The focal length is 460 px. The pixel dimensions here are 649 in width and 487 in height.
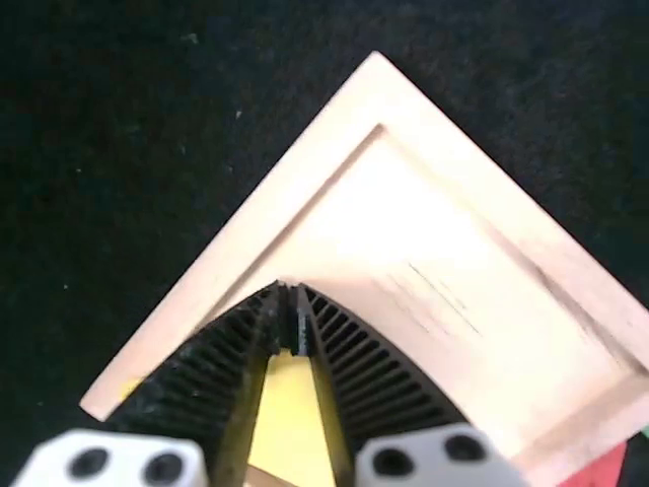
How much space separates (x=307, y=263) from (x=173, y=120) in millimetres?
49

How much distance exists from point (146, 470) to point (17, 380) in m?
0.095

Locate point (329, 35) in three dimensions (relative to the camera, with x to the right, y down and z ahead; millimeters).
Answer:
(2, -45, 104)

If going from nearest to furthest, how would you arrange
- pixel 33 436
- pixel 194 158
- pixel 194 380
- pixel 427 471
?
pixel 427 471, pixel 194 380, pixel 194 158, pixel 33 436

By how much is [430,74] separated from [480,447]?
0.077 meters

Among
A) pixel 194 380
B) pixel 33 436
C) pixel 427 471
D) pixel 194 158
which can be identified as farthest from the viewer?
pixel 33 436

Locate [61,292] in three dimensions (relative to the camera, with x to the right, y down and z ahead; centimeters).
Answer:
(-7.2, 1.6, 13.0)

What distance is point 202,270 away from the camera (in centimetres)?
12.4

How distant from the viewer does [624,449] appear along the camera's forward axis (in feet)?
0.470

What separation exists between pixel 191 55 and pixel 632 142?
0.352ft

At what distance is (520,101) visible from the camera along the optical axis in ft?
0.349

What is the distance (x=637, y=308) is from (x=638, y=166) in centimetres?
3.9

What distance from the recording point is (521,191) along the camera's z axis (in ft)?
0.374

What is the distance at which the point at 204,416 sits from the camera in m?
0.085

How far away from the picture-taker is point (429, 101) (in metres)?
0.106

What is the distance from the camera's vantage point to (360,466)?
0.238 ft

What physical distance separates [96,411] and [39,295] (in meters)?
0.040

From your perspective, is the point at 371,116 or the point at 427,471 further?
the point at 371,116

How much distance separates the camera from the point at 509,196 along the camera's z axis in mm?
111

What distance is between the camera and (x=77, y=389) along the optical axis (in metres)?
0.141

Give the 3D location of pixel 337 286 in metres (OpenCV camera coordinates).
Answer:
(0.005, 0.014, 0.126)

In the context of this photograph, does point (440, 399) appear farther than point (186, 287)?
No
